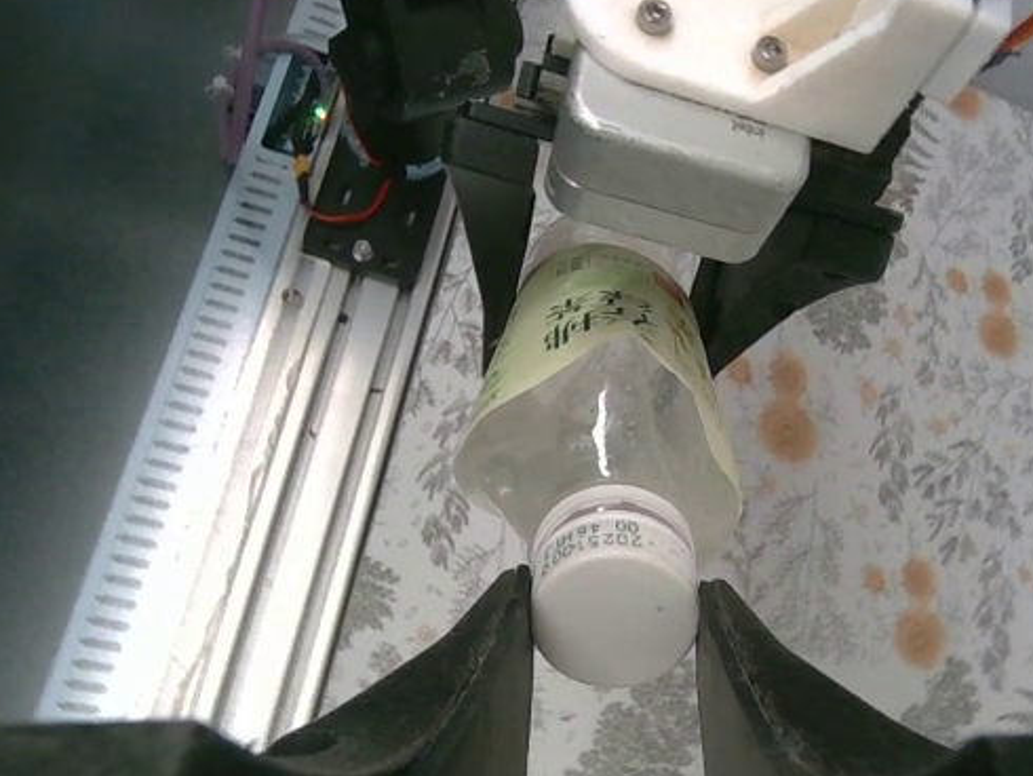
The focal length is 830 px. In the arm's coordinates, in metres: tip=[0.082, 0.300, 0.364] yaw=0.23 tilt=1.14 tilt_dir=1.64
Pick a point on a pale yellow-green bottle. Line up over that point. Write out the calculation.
Pale yellow-green bottle: pixel (593, 420)
Going straight down, the gripper lands at: (618, 594)
Error right in the image ≈ -0.001 m
Error up in the image ≈ 0.036 m
Image right, in the arm's axes = (cos(yaw), sin(yaw)) = (cos(0.23), sin(0.23)) = (0.974, 0.228)
Image up, in the arm's axes = (-sin(yaw), cos(yaw)) = (-0.228, 0.974)
Move = error right × image right + error up × image up = -0.001 × (0.974, 0.228) + 0.036 × (-0.228, 0.974) = (-0.009, 0.035) m
New position = tip + move = (0.082, 0.300) + (-0.009, 0.035) = (0.073, 0.335) m
Length of the move = √((-0.009)² + 0.035²) = 0.036 m
Lined up already (within 0.02 m)? 0.036 ≥ 0.02, so no
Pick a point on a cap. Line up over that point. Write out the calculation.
Cap: pixel (608, 627)
Going straight down, the gripper lands at: (618, 594)
Error right in the image ≈ -0.002 m
Error up in the image ≈ -0.007 m
Image right, in the arm's axes = (cos(yaw), sin(yaw)) = (cos(0.23), sin(0.23)) = (0.974, 0.228)
Image up, in the arm's axes = (-sin(yaw), cos(yaw)) = (-0.228, 0.974)
Move = error right × image right + error up × image up = -0.002 × (0.974, 0.228) + (-0.007) × (-0.228, 0.974) = (0.000, -0.007) m
New position = tip + move = (0.082, 0.300) + (0.000, -0.007) = (0.082, 0.293) m
Length of the move = √(0.000² + (-0.007)²) = 0.007 m
Lined up already (within 0.02 m)? 0.007 < 0.02, so yes
